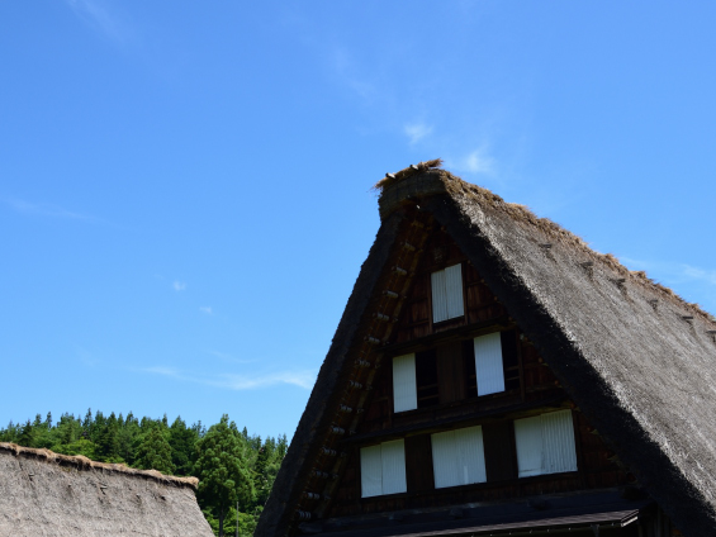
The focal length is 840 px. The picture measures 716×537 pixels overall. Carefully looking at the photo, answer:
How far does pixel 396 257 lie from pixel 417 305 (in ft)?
4.03

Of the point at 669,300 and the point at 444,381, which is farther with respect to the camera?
the point at 669,300

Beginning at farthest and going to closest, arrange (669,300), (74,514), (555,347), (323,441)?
1. (74,514)
2. (669,300)
3. (323,441)
4. (555,347)

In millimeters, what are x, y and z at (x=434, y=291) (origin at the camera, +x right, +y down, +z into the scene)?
(1772, 554, 19275)

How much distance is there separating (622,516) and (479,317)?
5927mm

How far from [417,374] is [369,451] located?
2120 millimetres

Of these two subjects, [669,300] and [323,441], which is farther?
[669,300]

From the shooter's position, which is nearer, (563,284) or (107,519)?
(563,284)

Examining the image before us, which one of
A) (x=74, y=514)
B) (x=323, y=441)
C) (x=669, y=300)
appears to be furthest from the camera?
(x=74, y=514)

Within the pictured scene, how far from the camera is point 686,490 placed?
12.7m

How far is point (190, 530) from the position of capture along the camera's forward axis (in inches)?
1455

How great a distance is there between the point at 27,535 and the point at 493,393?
65.2 ft

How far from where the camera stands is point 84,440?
3038 inches

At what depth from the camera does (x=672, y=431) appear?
14.1m

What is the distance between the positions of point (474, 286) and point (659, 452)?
6.20 m

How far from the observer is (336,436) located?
19432 millimetres

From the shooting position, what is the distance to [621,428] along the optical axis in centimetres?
1408

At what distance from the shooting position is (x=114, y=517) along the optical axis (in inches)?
1344

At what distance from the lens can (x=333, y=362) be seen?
19.3 m

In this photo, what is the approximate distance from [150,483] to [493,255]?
26.0m

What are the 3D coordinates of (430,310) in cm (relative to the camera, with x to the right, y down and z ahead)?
(167, 99, 1914)

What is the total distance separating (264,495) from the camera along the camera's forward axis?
71821mm

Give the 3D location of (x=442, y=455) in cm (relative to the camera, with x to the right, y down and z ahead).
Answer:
(184, 404, 1776)
